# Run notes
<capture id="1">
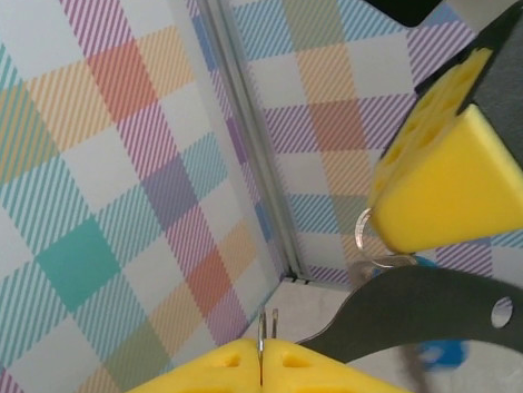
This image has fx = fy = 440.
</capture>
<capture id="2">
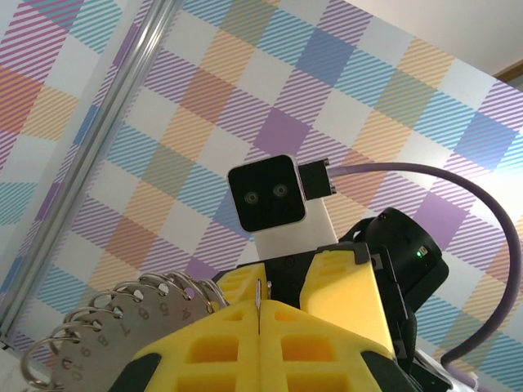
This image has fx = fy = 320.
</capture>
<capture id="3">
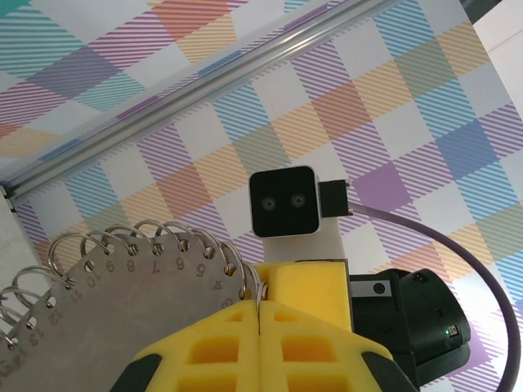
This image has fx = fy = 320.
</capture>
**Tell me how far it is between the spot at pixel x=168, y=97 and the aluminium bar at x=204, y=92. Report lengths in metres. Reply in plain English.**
A straight line from the spot at pixel x=168, y=97 to the aluminium bar at x=204, y=92 would be 0.071 m long.

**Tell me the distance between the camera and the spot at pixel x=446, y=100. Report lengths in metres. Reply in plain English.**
Seen from the camera, the spot at pixel x=446, y=100 lies at a depth of 0.606 m.

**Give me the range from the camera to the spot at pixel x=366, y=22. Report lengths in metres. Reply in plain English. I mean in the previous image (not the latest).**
The spot at pixel x=366, y=22 sits 0.618 m from the camera.

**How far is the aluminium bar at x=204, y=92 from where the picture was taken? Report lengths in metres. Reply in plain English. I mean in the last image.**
The aluminium bar at x=204, y=92 sits 0.616 m from the camera.

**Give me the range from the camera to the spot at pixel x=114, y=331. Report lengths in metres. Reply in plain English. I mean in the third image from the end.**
Measured from the camera, the spot at pixel x=114, y=331 is 0.584 m away.

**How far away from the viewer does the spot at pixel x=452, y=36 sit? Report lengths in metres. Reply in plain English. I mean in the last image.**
The spot at pixel x=452, y=36 has a depth from the camera of 0.601 m.

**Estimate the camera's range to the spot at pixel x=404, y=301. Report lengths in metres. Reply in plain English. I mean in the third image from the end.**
The spot at pixel x=404, y=301 appears at a camera distance of 0.116 m.

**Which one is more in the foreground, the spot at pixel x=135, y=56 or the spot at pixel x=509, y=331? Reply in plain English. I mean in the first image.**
Of the spot at pixel x=135, y=56 and the spot at pixel x=509, y=331, the shallower in depth is the spot at pixel x=509, y=331.

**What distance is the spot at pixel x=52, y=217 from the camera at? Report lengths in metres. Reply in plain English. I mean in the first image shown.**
The depth at the spot at pixel x=52, y=217 is 0.510 m.

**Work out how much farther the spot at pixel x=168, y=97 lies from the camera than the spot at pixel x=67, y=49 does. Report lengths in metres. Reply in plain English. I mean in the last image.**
Compared with the spot at pixel x=67, y=49, the spot at pixel x=168, y=97 is farther from the lens by 0.244 m.

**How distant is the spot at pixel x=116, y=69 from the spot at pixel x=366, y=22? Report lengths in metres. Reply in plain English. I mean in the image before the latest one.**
The distance separating the spot at pixel x=366, y=22 and the spot at pixel x=116, y=69 is roughly 0.499 m.

